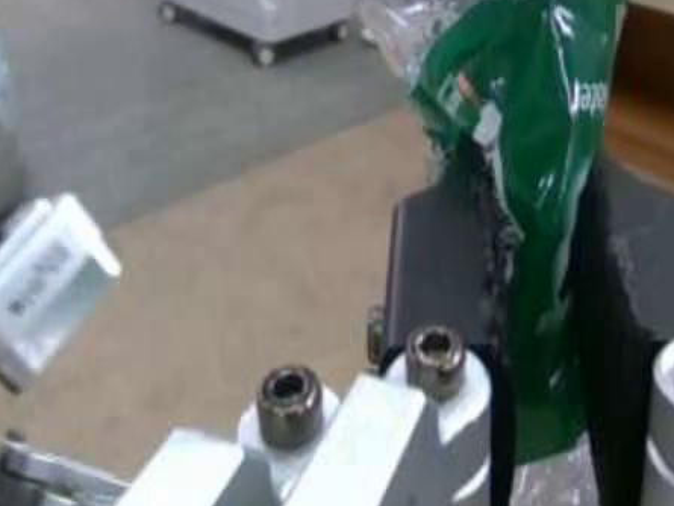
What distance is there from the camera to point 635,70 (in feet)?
5.665

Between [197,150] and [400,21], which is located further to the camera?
[197,150]

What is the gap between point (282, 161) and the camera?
64.89 inches

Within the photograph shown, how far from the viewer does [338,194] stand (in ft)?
4.980

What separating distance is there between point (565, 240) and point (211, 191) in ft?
4.819

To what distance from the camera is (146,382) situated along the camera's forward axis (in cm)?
111.4

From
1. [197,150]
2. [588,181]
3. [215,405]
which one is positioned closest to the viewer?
[588,181]

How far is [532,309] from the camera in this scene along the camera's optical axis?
0.376 feet

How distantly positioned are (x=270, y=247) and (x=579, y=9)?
1.279 metres

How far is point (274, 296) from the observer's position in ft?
4.129

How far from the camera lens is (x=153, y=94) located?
1967 millimetres

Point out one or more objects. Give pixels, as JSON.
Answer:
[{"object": "bottle", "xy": [520, 82]}]

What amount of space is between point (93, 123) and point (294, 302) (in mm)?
813

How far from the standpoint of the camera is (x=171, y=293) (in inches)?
50.47

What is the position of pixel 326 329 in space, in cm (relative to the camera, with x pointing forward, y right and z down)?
(118.0, -0.9, 8.7)

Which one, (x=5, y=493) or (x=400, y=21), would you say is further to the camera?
(x=5, y=493)

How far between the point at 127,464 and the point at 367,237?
55.2 centimetres

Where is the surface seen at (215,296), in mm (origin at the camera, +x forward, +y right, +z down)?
(1268, -189, 49)
